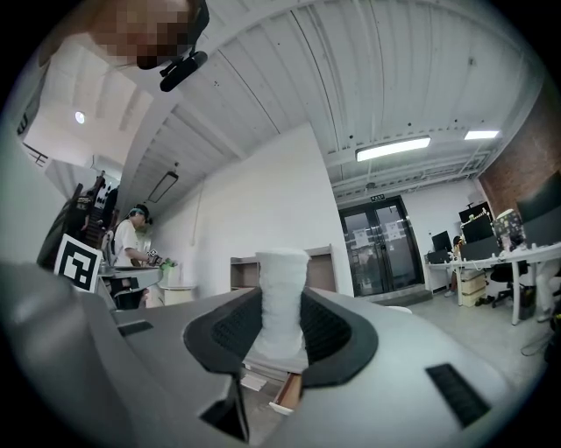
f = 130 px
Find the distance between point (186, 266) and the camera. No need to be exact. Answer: approx. 168 centimetres
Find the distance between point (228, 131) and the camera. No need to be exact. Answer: approx. 150 centimetres
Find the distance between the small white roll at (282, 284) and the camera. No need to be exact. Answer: approx. 10 centimetres
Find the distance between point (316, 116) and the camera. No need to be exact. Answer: approx. 142 centimetres
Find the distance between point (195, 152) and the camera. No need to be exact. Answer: approx. 170 centimetres
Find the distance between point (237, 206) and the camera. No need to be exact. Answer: approx. 150 centimetres
